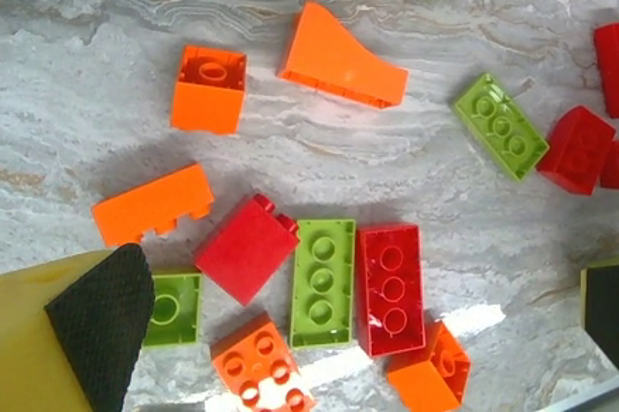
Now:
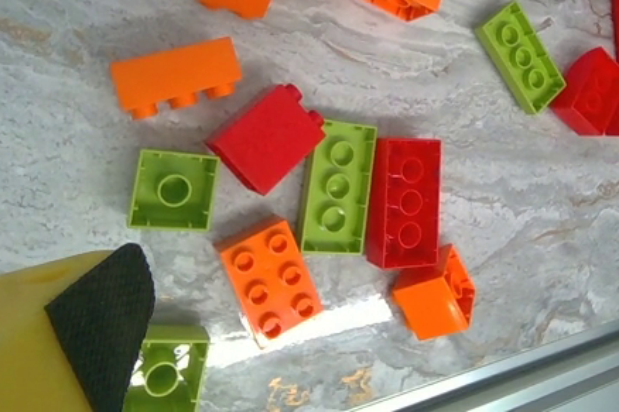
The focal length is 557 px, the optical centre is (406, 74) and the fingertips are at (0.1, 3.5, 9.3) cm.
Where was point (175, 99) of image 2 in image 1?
[156, 228]
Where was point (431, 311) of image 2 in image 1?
[422, 391]
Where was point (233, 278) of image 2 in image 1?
[226, 382]
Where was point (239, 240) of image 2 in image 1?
[230, 345]
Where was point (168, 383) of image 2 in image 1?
out of view
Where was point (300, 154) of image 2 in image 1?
[277, 262]
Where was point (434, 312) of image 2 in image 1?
[425, 393]
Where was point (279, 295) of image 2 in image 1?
[270, 394]
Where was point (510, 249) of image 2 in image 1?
[508, 314]
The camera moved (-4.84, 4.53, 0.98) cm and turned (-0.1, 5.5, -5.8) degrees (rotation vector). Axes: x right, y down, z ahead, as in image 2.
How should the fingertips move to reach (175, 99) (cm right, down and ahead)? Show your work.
Match in image 1: (156, 228)
Lens distortion: small
Without the rotation = (156, 228) rotated by (0.1, -5.5, 5.8) degrees = (74, 205)
Disparity in y = 205 − 99 = 106 px
Pixels from centre = 205 − 74 = 131 px
Depth = (focal length × move down − pixels from centre × move ahead) ÷ disparity = (557 × 4.53 − 131 × 0.98) ÷ 106 = (2523.21 − 128.38) ÷ 106 = 2394.83 ÷ 106 = 22.6 cm
Right of the camera = (x − centre x) × depth ÷ focal length = (175 − 406) × 22.6 ÷ 557 = -9.4 cm
Down from the camera = (y − centre y) × depth ÷ focal length = (99 − 74) × 22.6 ÷ 557 = 1.0 cm
From the fingertips = (right, down, depth) − fingertips = (-9.4, 1.0, 22.6) − (0.1, 3.5, 9.3) = (-9.5, -2.5, 13.3) cm
Is that point where the fingertips would close? no
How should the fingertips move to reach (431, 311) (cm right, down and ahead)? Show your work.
Match in image 1: (422, 391)
Lens distortion: small
Without the rotation = (422, 391) rotated by (0.1, -5.5, 5.8) degrees = (336, 388)
Disparity in x = 336 − 431 = -95 px
Pixels from centre = 336 − 406 = -70 px
Depth = (focal length × move right − pixels from centre × move ahead) ÷ disparity = (557 × (-4.84) − (-70) × 0.98) ÷ (-95) = (-2695.88 − (-68.6)) ÷ (-95) = -2627.28 ÷ (-95) = 27.7 cm
Right of the camera = (x − centre x) × depth ÷ focal length = (431 − 406) × 27.7 ÷ 557 = 1.2 cm
Down from the camera = (y − centre y) × depth ÷ focal length = (311 − 74) × 27.7 ÷ 557 = 11.8 cm
From the fingertips = (right, down, depth) − fingertips = (1.2, 11.8, 27.7) − (0.1, 3.5, 9.3) = (1.1, 8.3, 18.4) cm
Is that point where the fingertips would close? no
